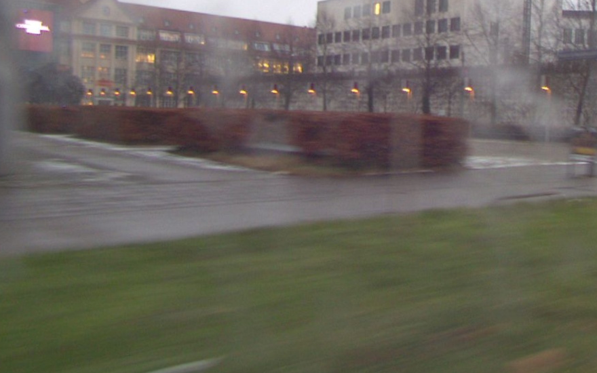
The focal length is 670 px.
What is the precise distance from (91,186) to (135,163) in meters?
4.53

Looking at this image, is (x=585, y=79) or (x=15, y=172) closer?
(x=15, y=172)

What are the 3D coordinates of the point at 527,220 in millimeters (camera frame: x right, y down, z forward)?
(2971, 429, 8498)

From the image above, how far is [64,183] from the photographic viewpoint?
12127mm

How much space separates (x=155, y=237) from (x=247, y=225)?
1.06m

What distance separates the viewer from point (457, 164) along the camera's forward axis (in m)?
17.0

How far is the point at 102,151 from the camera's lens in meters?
19.5

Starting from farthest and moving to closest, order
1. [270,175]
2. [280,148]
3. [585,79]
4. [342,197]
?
[585,79], [280,148], [270,175], [342,197]

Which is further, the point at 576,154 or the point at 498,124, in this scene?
the point at 498,124

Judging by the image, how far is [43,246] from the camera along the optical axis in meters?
7.15

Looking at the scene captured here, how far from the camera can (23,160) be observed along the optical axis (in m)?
16.5

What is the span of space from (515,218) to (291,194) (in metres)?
3.98

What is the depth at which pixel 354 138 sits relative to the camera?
15.3 metres

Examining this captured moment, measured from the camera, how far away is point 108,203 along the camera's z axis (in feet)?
33.3

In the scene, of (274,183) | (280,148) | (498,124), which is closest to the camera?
(274,183)

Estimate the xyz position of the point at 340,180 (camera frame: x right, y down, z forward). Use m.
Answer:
(0.85, -0.13, 13.39)

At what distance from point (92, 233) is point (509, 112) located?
190ft

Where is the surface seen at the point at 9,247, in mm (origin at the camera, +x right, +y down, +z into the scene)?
(-2805, 551, 7128)

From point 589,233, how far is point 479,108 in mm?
58866

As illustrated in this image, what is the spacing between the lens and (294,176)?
13.9m

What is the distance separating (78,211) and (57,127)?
22.5 meters

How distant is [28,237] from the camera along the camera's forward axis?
7.61 metres

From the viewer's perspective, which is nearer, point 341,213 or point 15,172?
point 341,213
